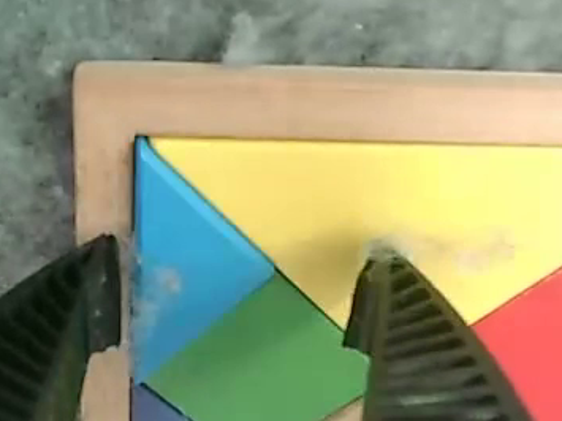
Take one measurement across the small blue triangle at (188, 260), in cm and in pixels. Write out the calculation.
Actual size ≈ 2.3 cm
Edge pixels: (138, 260), (269, 262)
Size in pixels = √((269 - 138)² + (262 - 260)²) = 131 px
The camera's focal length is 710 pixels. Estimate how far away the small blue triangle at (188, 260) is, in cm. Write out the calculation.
Depth = focal length × actual size / size in pixels = 710 × 2.3 / 131 = 12.5 cm
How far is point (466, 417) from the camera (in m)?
0.09
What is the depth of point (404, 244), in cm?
12.5
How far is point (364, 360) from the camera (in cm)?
13.6
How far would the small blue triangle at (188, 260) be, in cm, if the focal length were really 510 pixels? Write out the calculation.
Depth = focal length × actual size / size in pixels = 510 × 2.3 / 131 = 9.0 cm
